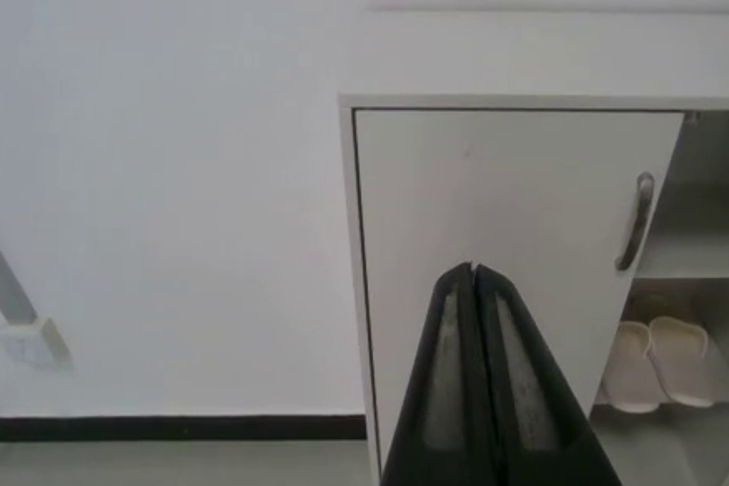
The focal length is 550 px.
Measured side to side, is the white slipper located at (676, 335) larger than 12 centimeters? No.
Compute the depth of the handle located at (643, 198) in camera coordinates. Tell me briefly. 46.5 centimeters or so.
